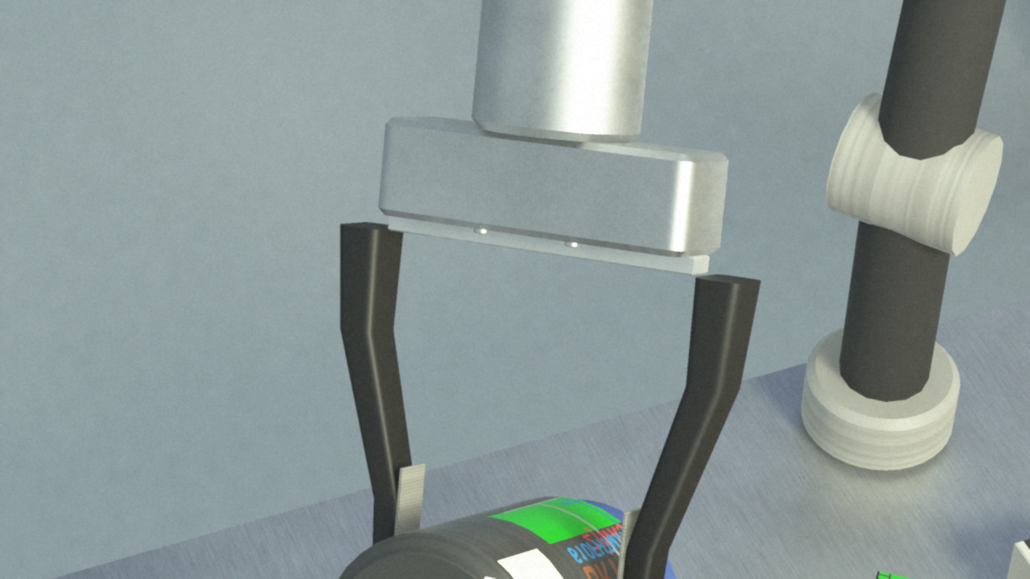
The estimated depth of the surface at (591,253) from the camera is 0.87m.
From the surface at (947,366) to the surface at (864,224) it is 0.11m.
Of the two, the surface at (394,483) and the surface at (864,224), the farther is the surface at (864,224).
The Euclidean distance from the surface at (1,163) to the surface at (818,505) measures 1.46m.
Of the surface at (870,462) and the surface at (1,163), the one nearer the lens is the surface at (870,462).
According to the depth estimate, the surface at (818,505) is 1.26m from the camera.
